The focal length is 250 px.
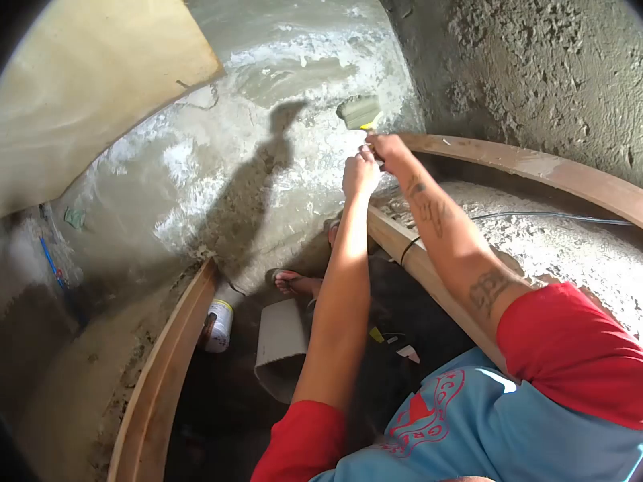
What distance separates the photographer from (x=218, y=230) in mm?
997

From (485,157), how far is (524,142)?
15.7 cm

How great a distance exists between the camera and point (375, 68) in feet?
2.786

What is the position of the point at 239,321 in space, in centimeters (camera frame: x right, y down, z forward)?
(-41.5, 39.6, 114.0)

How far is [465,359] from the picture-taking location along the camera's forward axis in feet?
1.273

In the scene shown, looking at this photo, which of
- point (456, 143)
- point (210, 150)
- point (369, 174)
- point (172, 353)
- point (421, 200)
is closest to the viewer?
point (421, 200)

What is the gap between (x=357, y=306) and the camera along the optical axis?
34.3 centimetres

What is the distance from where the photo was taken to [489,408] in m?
0.143

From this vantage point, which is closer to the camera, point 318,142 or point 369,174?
point 369,174

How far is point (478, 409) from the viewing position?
0.152 m

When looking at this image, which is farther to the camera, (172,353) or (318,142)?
(318,142)

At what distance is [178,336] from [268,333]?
420 millimetres

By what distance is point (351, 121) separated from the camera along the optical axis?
1.761ft

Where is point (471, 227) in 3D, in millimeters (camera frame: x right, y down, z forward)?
(207, -21, 299)

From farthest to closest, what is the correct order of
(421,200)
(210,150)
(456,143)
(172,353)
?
(210,150)
(456,143)
(172,353)
(421,200)

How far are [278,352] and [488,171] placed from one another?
96.8 centimetres

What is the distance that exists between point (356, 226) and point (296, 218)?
2.165 ft

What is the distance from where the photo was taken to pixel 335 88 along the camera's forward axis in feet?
2.877

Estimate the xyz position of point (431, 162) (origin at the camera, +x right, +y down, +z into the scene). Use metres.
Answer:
(0.439, -0.323, 0.891)

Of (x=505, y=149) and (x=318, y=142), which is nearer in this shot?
(x=505, y=149)

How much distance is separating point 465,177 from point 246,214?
2.906ft

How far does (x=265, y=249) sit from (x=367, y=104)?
0.721 m

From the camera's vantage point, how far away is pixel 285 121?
2.955ft
